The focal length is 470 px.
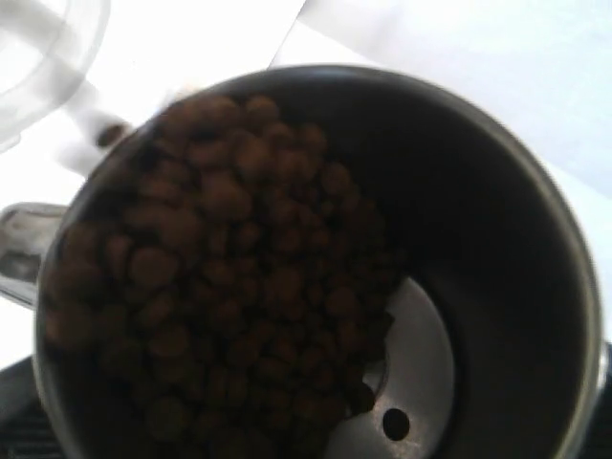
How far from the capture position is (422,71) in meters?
0.577

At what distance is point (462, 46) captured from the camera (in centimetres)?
56.9

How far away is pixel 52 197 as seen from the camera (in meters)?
0.401

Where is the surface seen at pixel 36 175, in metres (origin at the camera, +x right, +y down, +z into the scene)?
(-0.210, -0.028, 0.372)

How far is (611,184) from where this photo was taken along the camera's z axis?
51.9cm

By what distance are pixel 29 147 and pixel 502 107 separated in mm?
482

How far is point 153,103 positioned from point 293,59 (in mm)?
228

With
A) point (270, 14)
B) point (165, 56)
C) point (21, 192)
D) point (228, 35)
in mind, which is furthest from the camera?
point (270, 14)

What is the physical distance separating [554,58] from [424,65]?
0.143 m

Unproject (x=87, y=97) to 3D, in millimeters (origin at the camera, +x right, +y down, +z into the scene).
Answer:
(-174, -91, 379)

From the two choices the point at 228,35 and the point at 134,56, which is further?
the point at 228,35

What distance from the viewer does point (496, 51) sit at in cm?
55.8

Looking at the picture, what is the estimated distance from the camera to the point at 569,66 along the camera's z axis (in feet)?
1.761

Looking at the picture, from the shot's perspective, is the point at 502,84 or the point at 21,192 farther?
the point at 502,84

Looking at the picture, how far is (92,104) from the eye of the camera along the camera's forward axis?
1.273 ft

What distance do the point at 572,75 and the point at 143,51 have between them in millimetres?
457

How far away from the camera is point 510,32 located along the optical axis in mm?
556

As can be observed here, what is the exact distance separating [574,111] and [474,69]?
0.389 ft

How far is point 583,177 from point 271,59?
1.332 ft

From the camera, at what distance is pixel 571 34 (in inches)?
21.25

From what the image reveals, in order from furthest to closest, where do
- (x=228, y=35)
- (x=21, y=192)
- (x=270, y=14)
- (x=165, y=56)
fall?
(x=270, y=14) → (x=228, y=35) → (x=165, y=56) → (x=21, y=192)

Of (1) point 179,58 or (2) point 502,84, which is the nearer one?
(1) point 179,58

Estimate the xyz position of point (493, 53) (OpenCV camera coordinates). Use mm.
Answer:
(222, -186, 559)
